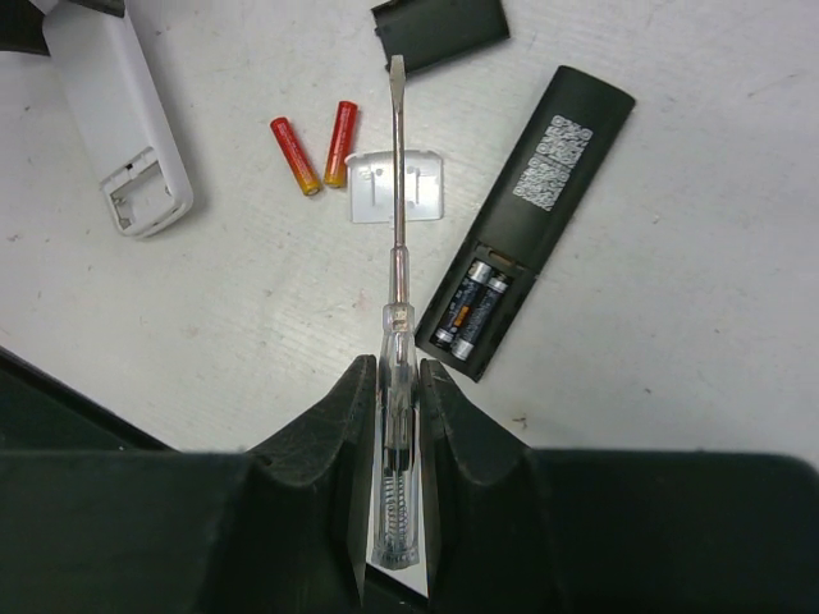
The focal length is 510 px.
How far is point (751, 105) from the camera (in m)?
0.225
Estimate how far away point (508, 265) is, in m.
0.236
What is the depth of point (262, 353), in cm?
27.6
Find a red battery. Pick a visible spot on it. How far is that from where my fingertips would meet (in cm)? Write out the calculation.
Where the fingertips would meet: pixel (397, 369), depth ≈ 14.9 cm
Red battery: pixel (283, 131), depth ≈ 26.1 cm
Ahead = object depth − fingertip depth = 26.1 − 14.9 = 11.2 cm
Right of the fingertips ≈ -6.1 cm
Down from the fingertips ≈ -11.0 cm
Distance = √(ahead² + right² + down²) = √(11.2² + (-6.1)² + (-11.0)²) = 16.8 cm
